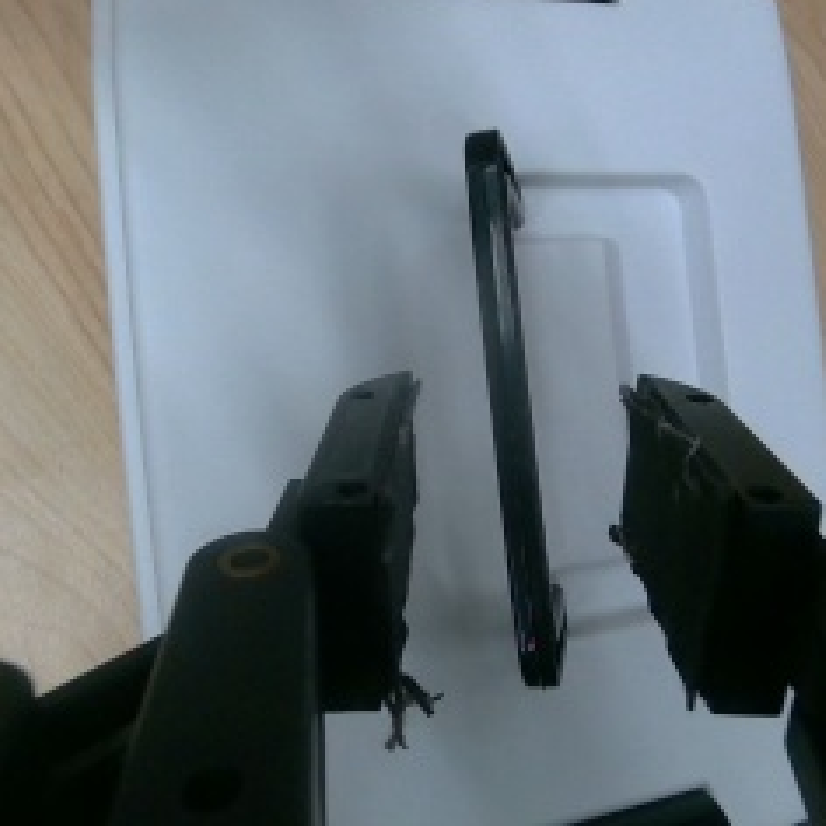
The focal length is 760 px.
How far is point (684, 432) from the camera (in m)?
0.089
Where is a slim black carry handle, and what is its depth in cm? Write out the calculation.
Pixel: (495, 218)
Opposite edges: (487, 130), (546, 684)
Size in the image = √((546 - 487)² + (684 - 130)²) = 557 px
True size ≈ 10.5 cm
Depth = focal length × true size / size in the image = 760 × 10.5 / 557 = 14.3 cm
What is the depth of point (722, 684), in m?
0.079
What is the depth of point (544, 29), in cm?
18.5
